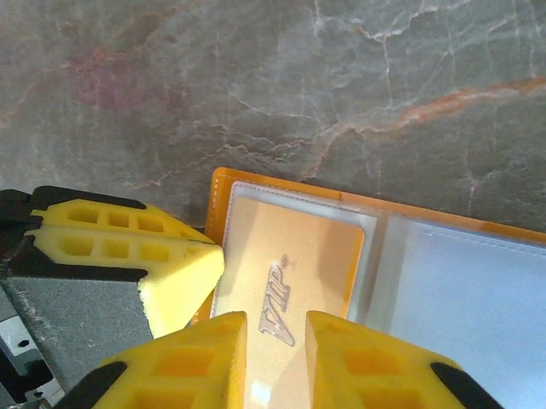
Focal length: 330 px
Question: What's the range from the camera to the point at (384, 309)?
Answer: 10.6 cm

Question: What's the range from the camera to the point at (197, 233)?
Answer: 13.6 cm

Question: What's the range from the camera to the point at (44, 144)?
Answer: 24.4 cm

